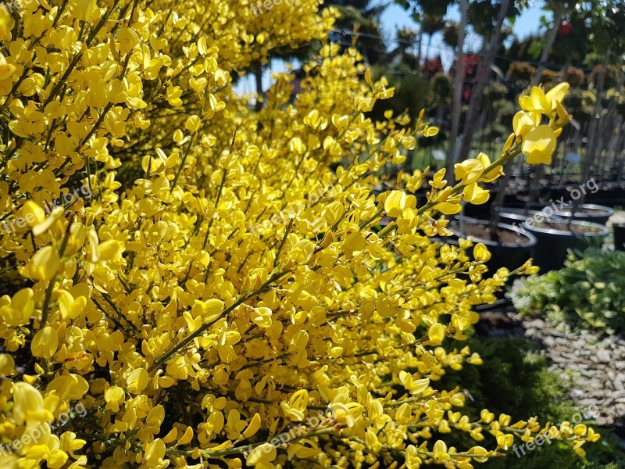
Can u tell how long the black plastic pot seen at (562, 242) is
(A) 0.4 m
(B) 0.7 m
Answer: (A) 0.4 m
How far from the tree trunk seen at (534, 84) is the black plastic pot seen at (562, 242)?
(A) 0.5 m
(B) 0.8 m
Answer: (B) 0.8 m
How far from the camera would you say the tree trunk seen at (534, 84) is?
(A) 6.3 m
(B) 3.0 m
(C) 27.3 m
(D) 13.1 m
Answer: (B) 3.0 m
